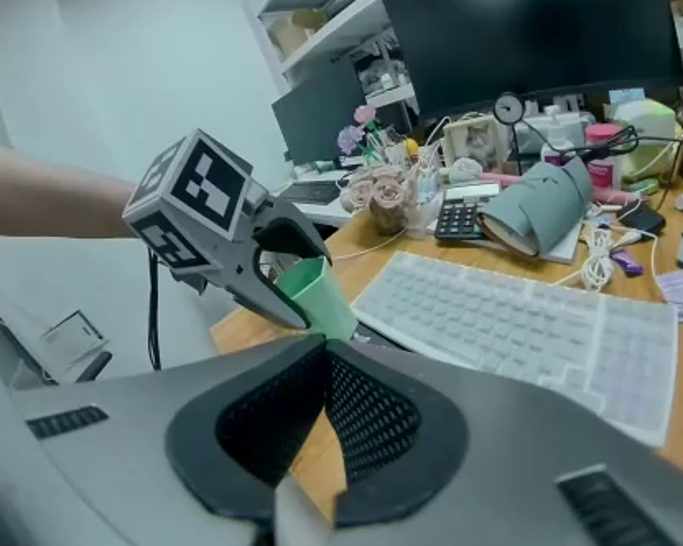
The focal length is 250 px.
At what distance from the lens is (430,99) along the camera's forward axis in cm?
49.5

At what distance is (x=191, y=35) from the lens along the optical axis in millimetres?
818

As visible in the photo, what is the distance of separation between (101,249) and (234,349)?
1090 mm

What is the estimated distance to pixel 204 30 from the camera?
845mm

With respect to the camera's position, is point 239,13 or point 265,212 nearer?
point 265,212

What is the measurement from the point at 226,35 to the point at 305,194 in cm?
116.1

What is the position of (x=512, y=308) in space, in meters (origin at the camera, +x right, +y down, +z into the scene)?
(0.188, 0.046, 0.252)

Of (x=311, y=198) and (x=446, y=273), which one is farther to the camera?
(x=311, y=198)

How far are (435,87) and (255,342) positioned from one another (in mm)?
671

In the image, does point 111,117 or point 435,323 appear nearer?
point 435,323

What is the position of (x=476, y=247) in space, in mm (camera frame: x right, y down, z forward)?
(224, -35, 385)

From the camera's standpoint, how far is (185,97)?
0.946 m

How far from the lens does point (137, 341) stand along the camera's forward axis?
1.101 m

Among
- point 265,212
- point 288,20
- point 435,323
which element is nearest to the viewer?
point 265,212

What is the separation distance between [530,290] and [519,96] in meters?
0.370

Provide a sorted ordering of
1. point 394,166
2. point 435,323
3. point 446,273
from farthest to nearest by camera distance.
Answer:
point 394,166, point 446,273, point 435,323

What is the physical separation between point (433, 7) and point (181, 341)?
175.6 centimetres

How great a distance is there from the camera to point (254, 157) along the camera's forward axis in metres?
1.289

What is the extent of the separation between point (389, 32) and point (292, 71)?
0.674m

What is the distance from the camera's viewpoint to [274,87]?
1214 mm

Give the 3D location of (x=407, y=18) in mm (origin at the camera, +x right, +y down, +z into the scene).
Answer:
(169, -578, 378)

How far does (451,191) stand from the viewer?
46.7cm

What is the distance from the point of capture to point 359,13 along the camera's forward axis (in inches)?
25.88
